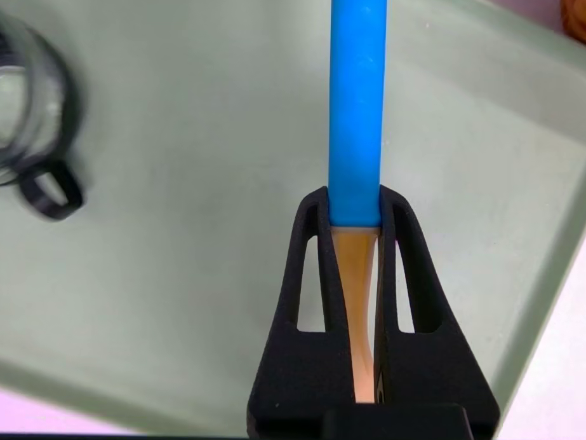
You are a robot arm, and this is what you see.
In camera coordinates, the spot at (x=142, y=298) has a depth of 0.219 m.
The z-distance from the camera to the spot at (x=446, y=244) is 0.218 m.
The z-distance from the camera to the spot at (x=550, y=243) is 0.219 m.
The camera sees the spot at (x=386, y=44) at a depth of 0.209 m.
